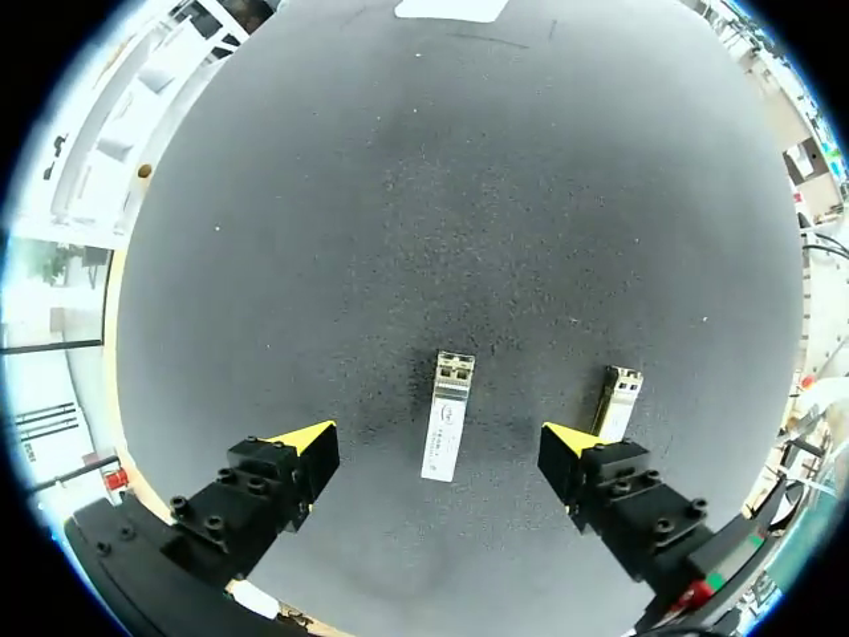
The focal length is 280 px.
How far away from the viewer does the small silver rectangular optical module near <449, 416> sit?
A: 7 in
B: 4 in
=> B
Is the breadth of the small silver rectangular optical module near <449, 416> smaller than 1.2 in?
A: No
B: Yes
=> B
